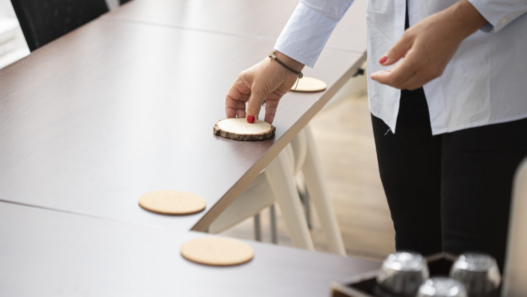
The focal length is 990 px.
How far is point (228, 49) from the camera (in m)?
2.153
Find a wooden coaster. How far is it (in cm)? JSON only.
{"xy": [217, 251], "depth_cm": 123.9}
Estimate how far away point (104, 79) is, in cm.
189.3
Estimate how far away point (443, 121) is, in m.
1.443
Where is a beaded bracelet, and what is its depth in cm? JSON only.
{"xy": [283, 64], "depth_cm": 161.7}
